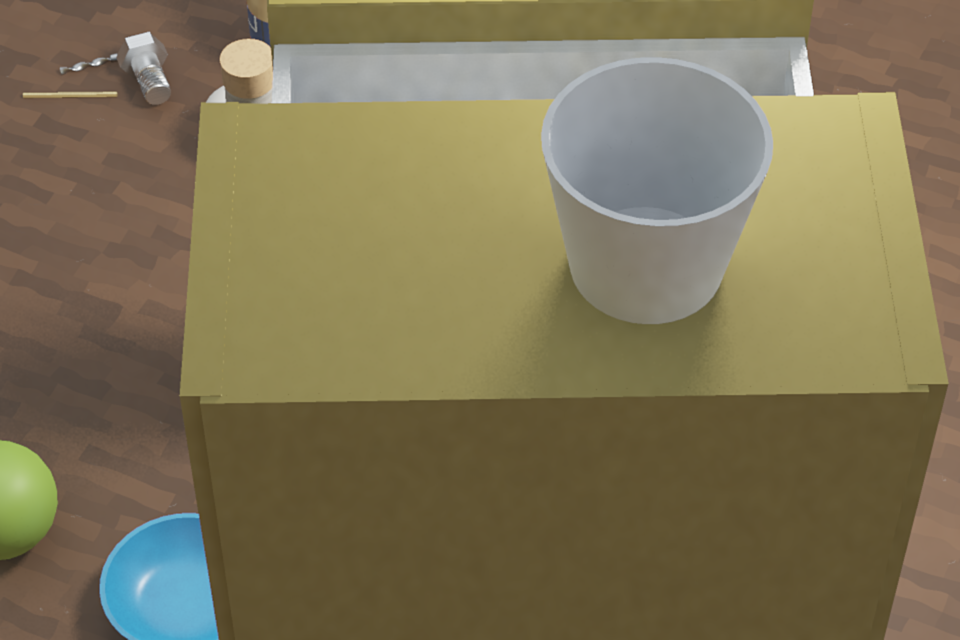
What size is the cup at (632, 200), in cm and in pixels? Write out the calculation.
Real span ≈ 10.6 cm
Edges: (589, 302), (691, 62)
Span in pixels = sqrt((691 - 589)^2 + (302 - 62)^2) = 261 px
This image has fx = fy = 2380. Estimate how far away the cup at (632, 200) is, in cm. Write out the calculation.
Distance = focal length * real span / span in pixels = 2380 * 10.6 / 261 = 96.7 cm
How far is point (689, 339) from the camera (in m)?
0.97
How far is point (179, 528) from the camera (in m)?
1.47
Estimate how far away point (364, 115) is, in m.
1.05
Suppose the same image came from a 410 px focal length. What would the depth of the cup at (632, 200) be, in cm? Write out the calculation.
Distance = focal length * real span / span in pixels = 410 * 10.6 / 261 = 16.7 cm
